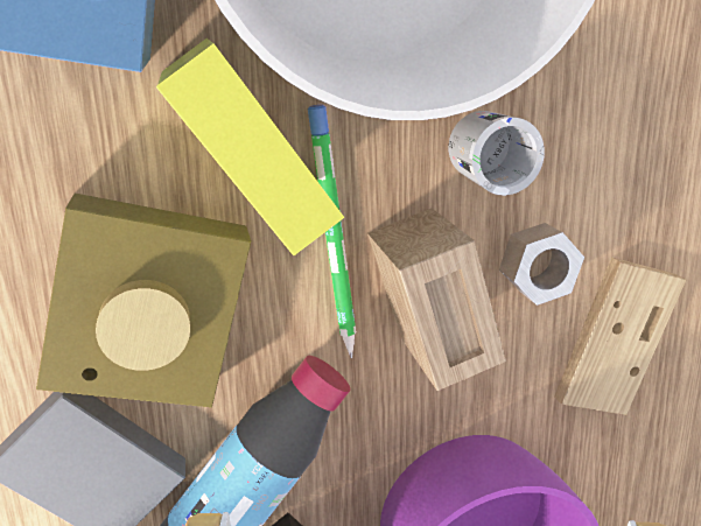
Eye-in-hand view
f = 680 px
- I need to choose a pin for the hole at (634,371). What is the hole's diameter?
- 0.7 cm
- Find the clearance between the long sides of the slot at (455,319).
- 1.9 cm
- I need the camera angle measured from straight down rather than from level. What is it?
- 24 degrees
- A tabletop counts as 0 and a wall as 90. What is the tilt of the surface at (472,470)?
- 86 degrees
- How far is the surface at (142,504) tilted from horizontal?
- 0 degrees
